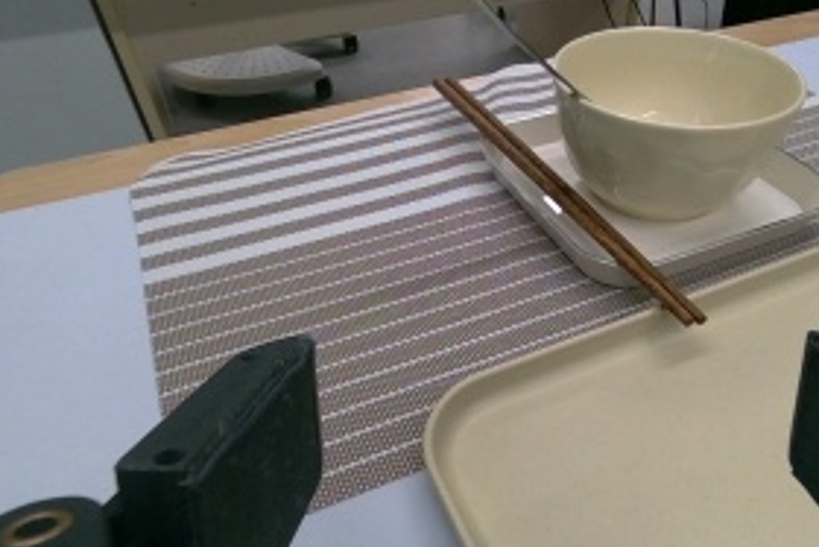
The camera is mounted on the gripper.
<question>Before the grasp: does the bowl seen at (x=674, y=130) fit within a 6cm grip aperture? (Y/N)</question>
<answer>N.</answer>
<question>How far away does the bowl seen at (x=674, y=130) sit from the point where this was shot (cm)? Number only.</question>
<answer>26.6</answer>
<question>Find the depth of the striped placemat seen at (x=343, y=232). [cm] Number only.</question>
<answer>32.8</answer>
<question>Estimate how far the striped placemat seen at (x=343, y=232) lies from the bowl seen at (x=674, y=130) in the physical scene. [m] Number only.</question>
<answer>0.168</answer>
